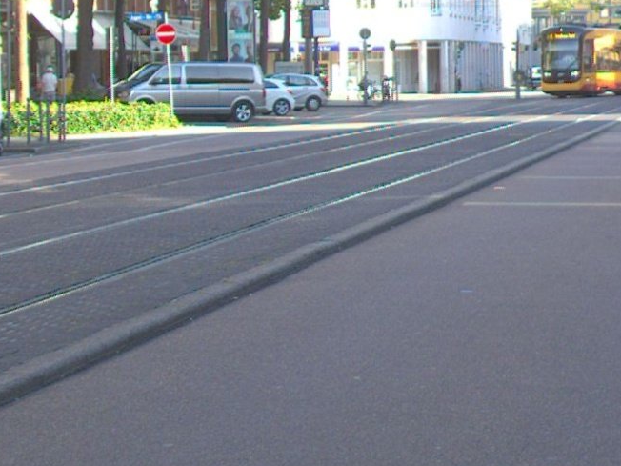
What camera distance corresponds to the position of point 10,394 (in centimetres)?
1407

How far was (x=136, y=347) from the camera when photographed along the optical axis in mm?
16544

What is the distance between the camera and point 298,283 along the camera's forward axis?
21.5 meters

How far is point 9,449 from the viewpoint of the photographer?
12764mm

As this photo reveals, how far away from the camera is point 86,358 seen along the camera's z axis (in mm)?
15649

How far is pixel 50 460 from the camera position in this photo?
12369 mm

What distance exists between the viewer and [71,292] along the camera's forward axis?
20575 mm

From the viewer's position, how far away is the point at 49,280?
21.5 meters
